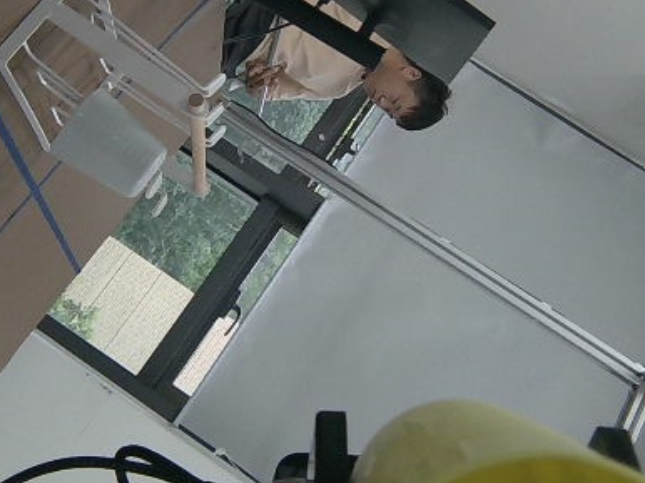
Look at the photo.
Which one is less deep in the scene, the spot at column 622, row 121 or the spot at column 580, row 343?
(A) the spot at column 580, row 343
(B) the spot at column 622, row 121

A

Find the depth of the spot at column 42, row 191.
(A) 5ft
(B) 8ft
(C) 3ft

C

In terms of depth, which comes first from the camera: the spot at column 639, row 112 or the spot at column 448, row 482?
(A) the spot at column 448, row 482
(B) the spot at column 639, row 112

A

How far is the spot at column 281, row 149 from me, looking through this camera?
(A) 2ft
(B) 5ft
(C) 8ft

B

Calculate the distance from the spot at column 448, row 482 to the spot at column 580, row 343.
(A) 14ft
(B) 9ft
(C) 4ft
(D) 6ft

C

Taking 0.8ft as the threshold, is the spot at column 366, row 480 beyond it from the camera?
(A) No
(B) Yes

A

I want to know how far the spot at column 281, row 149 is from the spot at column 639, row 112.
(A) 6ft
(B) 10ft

A

